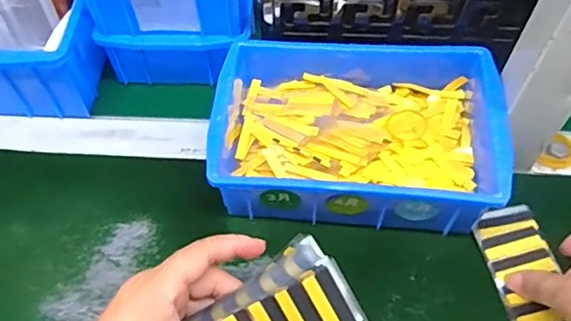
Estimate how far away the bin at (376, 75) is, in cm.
40.4
